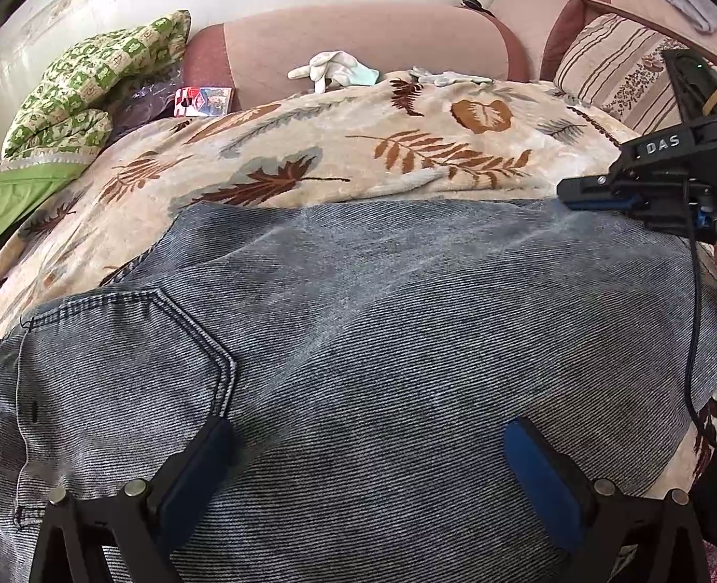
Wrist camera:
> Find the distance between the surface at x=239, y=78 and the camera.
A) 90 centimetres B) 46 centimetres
B
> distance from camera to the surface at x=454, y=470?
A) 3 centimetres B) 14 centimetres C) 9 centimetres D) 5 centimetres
C
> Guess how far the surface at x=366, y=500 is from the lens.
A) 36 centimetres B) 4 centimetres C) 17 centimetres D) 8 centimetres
D
